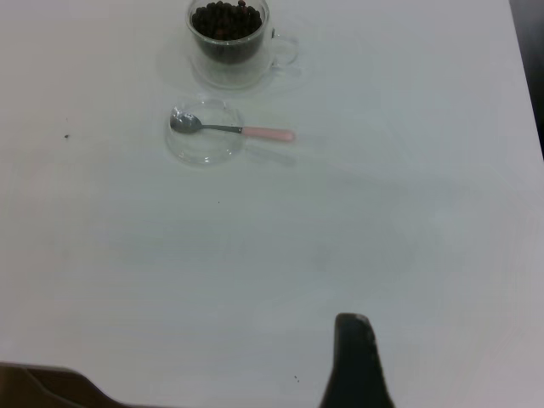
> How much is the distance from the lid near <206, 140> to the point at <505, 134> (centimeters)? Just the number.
32.2
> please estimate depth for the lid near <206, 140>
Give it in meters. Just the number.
0.557
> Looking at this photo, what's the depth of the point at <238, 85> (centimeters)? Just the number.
59.5
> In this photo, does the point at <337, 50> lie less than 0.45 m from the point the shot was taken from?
No
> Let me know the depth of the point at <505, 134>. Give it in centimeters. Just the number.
56.3
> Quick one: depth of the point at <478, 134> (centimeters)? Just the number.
56.3
